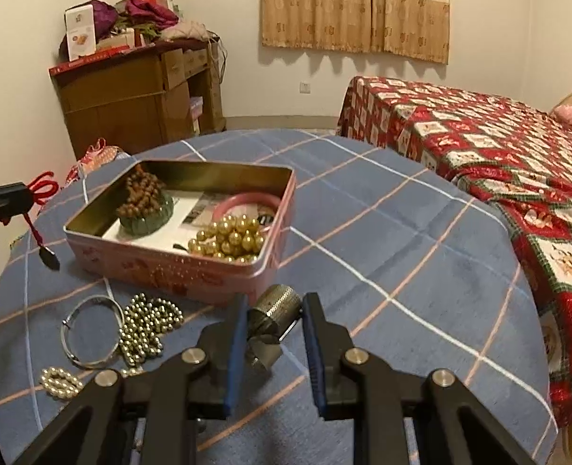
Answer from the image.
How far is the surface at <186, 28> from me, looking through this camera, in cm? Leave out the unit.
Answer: 125.2
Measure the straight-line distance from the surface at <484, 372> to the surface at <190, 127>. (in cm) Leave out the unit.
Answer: 154.8
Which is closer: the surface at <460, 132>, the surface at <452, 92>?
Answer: surface at <460, 132>
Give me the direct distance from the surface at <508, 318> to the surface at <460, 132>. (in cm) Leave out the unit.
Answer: 54.5
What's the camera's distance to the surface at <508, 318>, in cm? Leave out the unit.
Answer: 18.0
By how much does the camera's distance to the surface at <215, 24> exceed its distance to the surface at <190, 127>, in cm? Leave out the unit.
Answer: 34.8
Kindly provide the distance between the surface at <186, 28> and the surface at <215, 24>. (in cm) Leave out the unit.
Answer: 66.6
